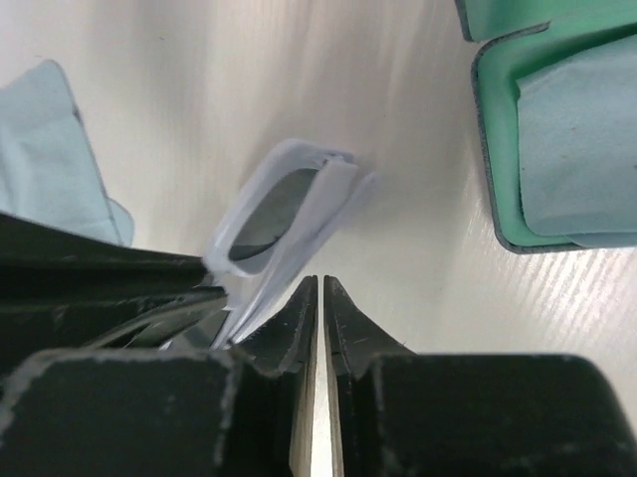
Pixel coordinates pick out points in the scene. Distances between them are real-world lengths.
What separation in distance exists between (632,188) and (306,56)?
122 mm

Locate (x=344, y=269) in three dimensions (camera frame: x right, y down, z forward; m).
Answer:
(0.011, 0.016, 0.168)

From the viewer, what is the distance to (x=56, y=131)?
0.690ft

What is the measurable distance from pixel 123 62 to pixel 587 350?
232mm

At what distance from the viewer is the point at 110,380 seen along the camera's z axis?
31mm

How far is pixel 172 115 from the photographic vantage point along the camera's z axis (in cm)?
18.1

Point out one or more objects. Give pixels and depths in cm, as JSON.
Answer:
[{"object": "white sunglasses", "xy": [264, 214], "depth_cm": 16.6}, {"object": "green case", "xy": [485, 149], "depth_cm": 12.6}]

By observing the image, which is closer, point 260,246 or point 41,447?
point 41,447

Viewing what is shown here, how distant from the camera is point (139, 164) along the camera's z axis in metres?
0.196

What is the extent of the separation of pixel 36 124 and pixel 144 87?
0.082m

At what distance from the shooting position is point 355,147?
0.152 m

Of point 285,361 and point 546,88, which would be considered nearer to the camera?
point 285,361

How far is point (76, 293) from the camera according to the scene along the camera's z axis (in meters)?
0.109

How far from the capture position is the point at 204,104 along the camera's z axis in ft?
0.567

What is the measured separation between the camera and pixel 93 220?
0.217m

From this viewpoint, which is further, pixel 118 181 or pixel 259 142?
pixel 118 181

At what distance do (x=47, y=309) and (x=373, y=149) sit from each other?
0.382 feet

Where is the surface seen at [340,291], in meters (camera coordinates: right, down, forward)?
(0.007, 0.019, 0.122)
